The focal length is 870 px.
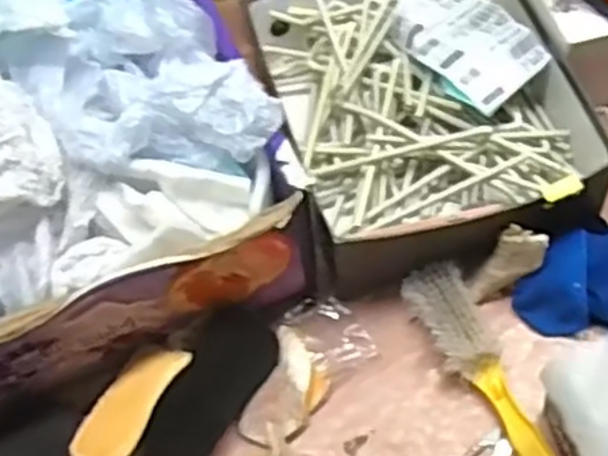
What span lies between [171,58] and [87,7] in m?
0.084

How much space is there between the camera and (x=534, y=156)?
30.01 inches

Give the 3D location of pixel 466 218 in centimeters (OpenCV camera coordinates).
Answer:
(13.6, -0.8, 71.3)

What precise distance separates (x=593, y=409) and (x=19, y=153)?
1.468ft

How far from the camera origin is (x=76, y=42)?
0.709m

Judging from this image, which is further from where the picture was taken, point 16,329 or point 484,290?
point 484,290

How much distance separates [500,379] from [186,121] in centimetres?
32.1

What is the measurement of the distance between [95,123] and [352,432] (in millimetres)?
311

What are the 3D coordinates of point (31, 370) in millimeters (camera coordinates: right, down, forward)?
(-201, 107, 681)

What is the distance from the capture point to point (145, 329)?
2.298 ft

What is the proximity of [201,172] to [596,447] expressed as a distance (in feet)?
1.171

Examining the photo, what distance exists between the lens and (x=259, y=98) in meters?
0.674

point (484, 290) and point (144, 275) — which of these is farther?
point (484, 290)

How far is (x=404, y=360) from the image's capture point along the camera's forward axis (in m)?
0.737

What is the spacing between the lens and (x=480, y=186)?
78.5 centimetres

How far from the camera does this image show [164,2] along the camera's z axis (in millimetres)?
716

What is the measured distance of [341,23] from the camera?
2.806 feet

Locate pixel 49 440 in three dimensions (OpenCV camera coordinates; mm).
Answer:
(-188, 160, 682)

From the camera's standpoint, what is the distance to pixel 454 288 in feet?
2.341

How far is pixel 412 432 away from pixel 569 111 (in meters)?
0.339
